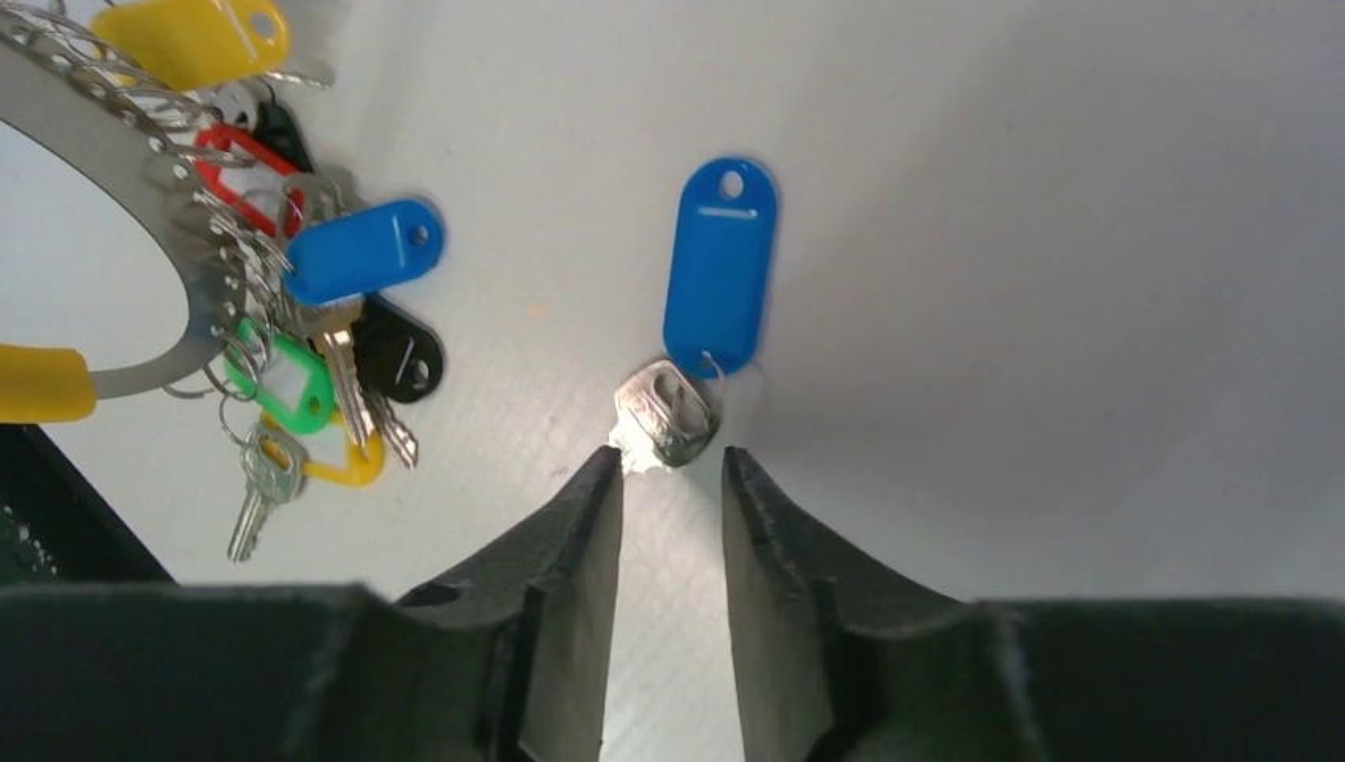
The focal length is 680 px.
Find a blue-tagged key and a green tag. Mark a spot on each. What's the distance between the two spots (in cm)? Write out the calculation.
Blue-tagged key: at (367, 253), depth ≈ 18.2 cm
Green tag: at (295, 396), depth ≈ 20.1 cm
Difference in the image plane ≈ 4.9 cm
Depth difference = 20.1 - 18.2 = 1.9 cm
Total distance = sqrt(difference in the image plane^2 + depth difference^2) = sqrt(4.9^2 + 1.9^2) = 5.3 cm
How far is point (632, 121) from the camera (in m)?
0.159
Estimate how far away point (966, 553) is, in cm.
13.9
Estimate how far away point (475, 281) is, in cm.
17.9
